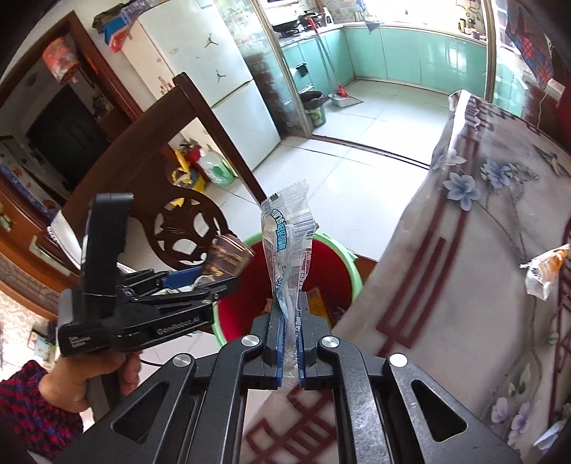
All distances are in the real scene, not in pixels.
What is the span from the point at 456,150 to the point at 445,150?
2.1 cm

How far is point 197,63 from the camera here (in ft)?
2.97

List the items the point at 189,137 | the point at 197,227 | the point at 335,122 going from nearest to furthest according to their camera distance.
the point at 197,227, the point at 189,137, the point at 335,122

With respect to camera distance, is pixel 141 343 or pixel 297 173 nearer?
pixel 141 343

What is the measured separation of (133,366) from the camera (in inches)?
4.93

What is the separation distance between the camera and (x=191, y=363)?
61 millimetres

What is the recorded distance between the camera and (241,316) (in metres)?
0.41

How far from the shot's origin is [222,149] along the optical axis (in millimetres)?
412

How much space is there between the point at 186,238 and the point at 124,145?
0.23 m

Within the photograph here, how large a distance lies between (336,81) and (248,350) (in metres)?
2.35

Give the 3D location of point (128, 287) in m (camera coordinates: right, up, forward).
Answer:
(-0.146, -0.043, 0.162)

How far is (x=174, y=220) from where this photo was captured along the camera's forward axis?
393 mm

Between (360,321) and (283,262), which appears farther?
(360,321)

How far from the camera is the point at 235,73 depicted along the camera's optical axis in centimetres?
111.6

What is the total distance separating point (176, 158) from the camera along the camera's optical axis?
1.57 m

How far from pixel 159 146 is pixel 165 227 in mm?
157

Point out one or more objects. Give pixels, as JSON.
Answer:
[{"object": "small orange-and-white packet", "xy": [542, 271]}, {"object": "clear wrapper", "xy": [285, 243]}]

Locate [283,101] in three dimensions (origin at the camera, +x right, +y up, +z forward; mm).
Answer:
(-19, 1089, 1474)
